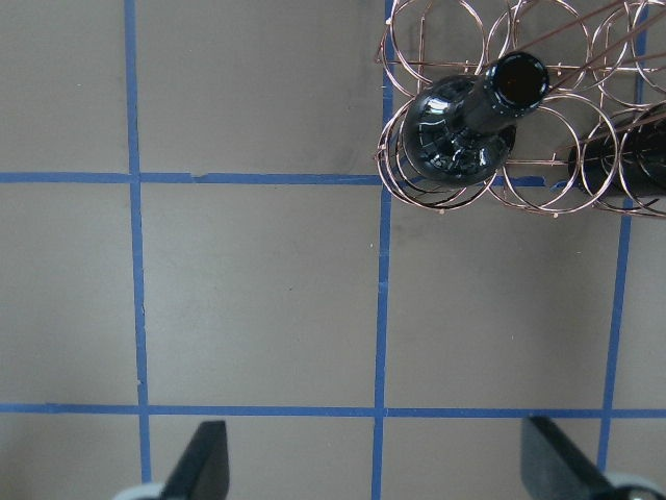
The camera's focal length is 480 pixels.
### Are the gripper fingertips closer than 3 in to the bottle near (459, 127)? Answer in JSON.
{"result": false}

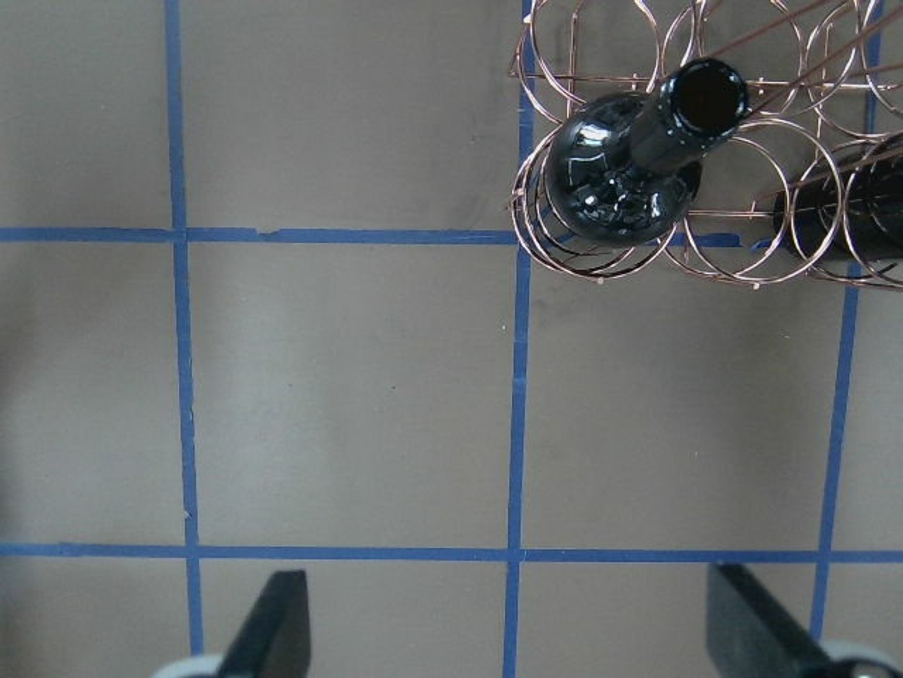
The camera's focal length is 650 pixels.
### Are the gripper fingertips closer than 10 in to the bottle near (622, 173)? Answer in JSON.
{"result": true}

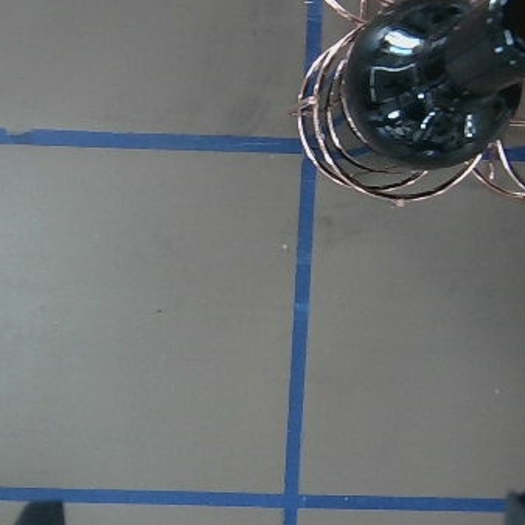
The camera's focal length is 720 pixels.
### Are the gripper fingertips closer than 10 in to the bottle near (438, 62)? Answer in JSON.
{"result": true}

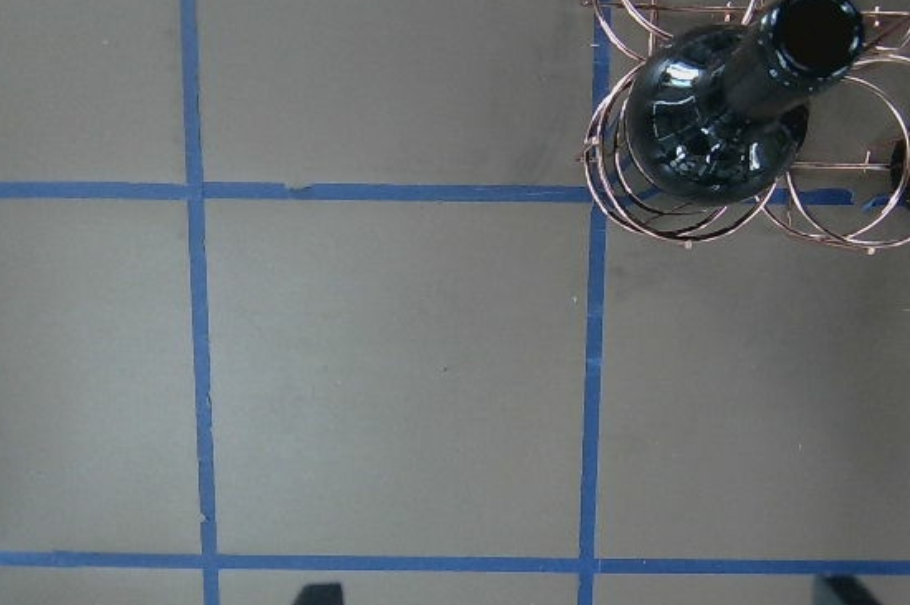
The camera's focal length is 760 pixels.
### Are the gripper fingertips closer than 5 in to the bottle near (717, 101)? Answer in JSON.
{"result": false}

